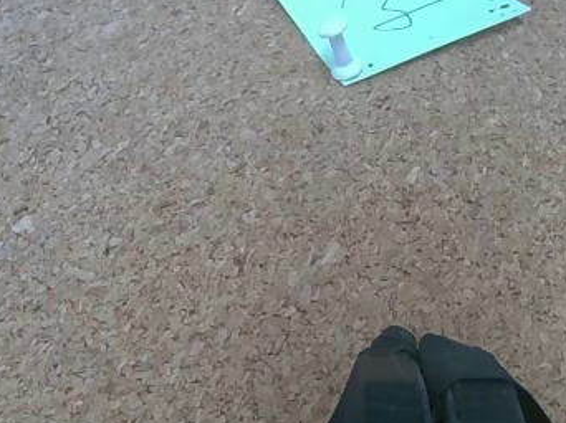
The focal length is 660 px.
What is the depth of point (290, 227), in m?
0.12
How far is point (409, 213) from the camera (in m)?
0.12
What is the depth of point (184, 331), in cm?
11.2
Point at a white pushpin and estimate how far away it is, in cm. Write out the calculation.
Position in the image: (348, 68)
Edges: (328, 20), (351, 78)
Apparent span = sqrt((351 - 328)^2 + (78 - 20)^2) = 62 px
Real span: about 1.4 cm
Depth = focal length * real span / apparent span = 660 * 1.4 / 62 = 14.9 cm
